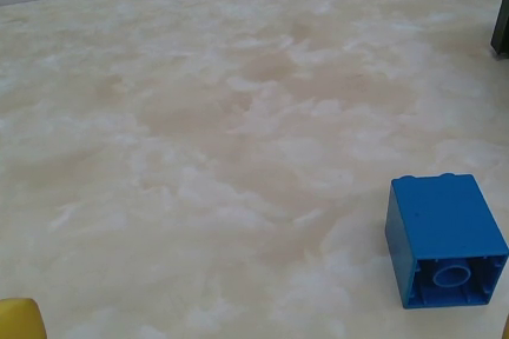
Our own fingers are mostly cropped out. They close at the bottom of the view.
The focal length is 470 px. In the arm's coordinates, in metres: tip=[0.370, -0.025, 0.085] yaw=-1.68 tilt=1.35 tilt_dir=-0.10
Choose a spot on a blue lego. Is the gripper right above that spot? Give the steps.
Blue lego: pixel (447, 246)
Going straight down, the gripper lands: below the image
Offset right in the image: about 0.057 m
Offset up in the image: about 0.050 m
Image right, in the arm's axes = (cos(yaw), sin(yaw)) = (cos(-1.68), sin(-1.68)) = (-0.109, -0.994)
Image up, in the arm's axes = (-sin(yaw), cos(yaw)) = (0.994, -0.109)
Move = offset right * image right + offset up * image up = 0.057 * (-0.109, -0.994) + 0.050 * (0.994, -0.109) = (0.043, -0.062) m
Goal = tip + move = (0.370, -0.025) + (0.043, -0.062) = (0.413, -0.087) m
Length of the move = sqrt(0.043^2 + (-0.062)^2) = 0.075 m
Lined up (within 0.02 m)? 0.075 >= 0.02, so no
